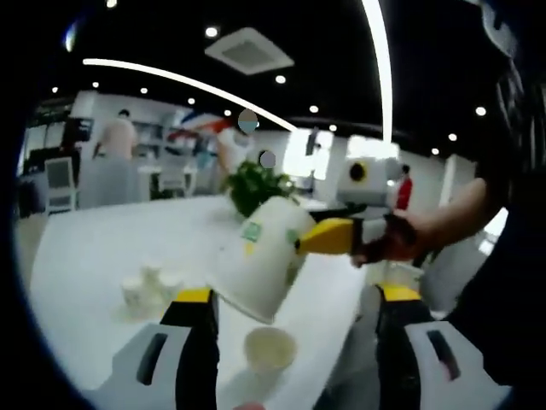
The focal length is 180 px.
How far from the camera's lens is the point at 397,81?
2071mm

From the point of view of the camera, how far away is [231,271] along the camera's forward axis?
0.11 m

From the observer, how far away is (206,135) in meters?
4.89

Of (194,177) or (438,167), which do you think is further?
(438,167)

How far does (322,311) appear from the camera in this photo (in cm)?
40.4

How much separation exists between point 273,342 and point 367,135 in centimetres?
575.4

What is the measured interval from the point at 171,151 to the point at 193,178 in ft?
8.06

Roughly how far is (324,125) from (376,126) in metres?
1.77

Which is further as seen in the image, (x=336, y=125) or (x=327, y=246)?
(x=336, y=125)

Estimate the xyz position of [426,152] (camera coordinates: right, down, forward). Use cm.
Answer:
(380.0, -162.5, 393.6)

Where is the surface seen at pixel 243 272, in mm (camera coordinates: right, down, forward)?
(-30, 39, 107)

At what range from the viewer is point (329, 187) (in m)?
5.49

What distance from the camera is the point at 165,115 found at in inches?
141.61

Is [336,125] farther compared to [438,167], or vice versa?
[336,125]

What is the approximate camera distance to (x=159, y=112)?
11.180 feet

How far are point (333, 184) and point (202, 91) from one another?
5.00 meters

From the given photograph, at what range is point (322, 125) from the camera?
5318 mm

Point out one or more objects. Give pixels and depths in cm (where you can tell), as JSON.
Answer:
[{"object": "white table", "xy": [94, 248]}, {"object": "tilted paper cup", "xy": [258, 266], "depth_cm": 11.0}, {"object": "upright open cup", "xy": [270, 349], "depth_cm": 19.4}]
